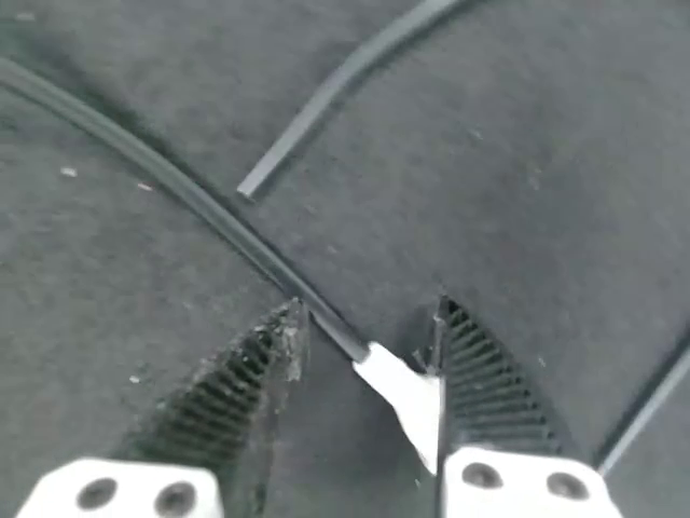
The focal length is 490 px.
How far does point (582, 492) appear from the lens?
0.073m

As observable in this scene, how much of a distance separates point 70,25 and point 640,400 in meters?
0.193

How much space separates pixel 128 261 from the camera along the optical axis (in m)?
0.109

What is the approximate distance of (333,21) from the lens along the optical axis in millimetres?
106

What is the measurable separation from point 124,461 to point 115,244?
0.049 meters

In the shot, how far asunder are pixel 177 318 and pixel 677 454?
0.185 meters

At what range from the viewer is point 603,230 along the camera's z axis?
14.2 centimetres

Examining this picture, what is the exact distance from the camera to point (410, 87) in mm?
115

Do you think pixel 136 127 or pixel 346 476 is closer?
pixel 136 127

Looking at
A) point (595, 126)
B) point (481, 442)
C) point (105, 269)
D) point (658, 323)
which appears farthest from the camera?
point (658, 323)

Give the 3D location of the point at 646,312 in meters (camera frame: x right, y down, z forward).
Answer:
(0.097, 0.019, 0.155)

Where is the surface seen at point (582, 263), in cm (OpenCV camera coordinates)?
(7.1, 0.4, 14.3)

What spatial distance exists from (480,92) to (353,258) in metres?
0.051

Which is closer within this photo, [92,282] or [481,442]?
[481,442]

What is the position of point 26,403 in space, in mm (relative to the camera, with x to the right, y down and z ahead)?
(-71, 35, 112)

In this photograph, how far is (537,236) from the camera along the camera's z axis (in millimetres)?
137

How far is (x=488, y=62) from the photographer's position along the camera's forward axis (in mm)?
118

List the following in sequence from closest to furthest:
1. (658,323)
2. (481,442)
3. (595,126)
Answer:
1. (481,442)
2. (595,126)
3. (658,323)

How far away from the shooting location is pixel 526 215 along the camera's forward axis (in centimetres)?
13.4

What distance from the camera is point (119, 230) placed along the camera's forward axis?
107mm

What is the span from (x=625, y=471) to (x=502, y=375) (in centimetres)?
11.7

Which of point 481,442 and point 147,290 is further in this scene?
point 147,290

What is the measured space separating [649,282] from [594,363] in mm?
30
